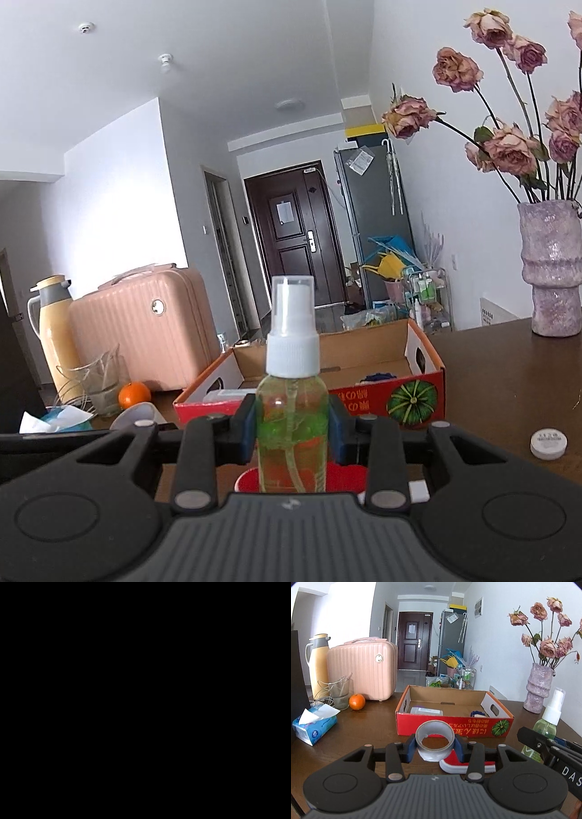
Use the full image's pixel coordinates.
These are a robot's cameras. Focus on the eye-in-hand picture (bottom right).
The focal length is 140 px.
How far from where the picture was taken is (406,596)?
3.354 m

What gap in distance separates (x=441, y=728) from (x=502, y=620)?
1.575 meters

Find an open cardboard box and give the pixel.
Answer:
(454, 727)

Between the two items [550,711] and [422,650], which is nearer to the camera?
[550,711]

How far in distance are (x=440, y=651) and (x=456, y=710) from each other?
2643mm

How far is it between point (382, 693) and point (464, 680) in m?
1.646

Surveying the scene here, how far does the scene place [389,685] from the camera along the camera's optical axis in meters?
0.493

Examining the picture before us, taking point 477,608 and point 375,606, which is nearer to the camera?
point 477,608

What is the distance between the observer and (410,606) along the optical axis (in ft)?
12.172

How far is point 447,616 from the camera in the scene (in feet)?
8.283

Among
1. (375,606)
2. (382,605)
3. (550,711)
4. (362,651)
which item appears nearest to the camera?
(550,711)

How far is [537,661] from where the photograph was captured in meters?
0.741

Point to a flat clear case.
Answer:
(426,711)

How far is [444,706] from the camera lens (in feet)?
1.760

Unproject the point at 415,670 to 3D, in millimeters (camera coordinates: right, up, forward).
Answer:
(-703, 1173, 4701)

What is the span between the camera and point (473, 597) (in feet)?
6.624

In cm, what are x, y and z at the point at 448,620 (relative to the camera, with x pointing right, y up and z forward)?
(28.0, 180.3, 256.1)

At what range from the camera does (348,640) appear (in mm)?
2156

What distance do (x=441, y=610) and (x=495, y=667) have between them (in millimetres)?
3655
